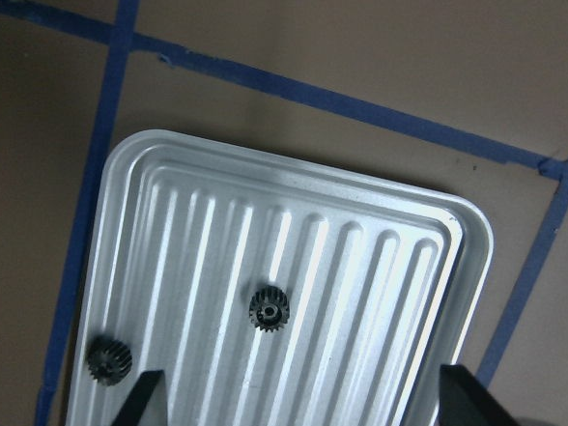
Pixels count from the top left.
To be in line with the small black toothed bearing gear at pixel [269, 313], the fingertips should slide 1 cm left.
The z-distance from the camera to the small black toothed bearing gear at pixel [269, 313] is 24 cm.
